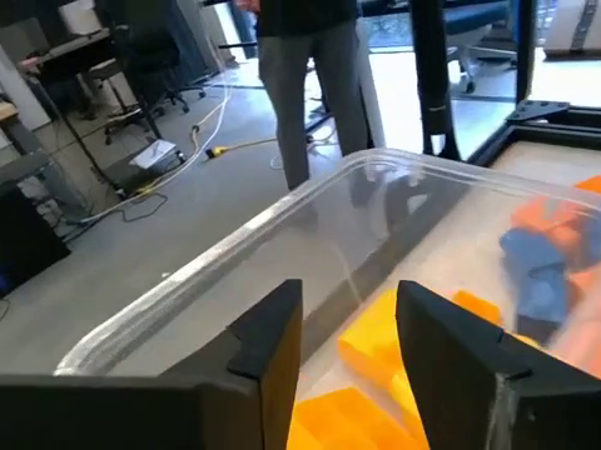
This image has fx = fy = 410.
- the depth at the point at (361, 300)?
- Approx. 14.7 inches.
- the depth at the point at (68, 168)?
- Approx. 121.2 inches.
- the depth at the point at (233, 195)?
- Approx. 94.8 inches.
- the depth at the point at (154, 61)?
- Approx. 147.6 inches.
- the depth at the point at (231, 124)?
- Approx. 135.0 inches.
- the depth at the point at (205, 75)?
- Approx. 171.5 inches.
